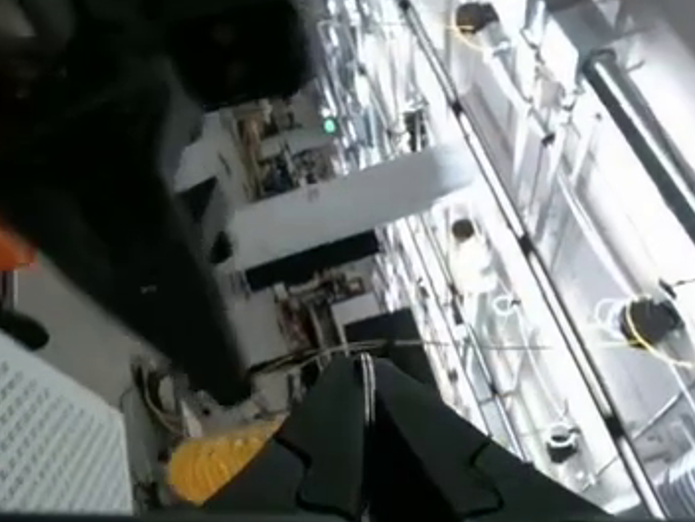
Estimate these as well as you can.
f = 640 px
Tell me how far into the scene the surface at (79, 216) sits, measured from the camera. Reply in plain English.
About 0.5ft.
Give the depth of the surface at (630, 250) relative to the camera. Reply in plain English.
12.4ft from the camera.
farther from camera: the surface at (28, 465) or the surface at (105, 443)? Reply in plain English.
The farther one is the surface at (105, 443).
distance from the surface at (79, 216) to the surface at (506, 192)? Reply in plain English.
Approximately 15.4ft.
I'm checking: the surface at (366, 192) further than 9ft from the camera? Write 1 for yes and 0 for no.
1
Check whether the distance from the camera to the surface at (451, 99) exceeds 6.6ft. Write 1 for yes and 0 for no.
1
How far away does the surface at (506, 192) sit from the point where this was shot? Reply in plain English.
That's 15.3ft.
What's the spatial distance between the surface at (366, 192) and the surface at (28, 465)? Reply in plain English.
Around 13.7ft.
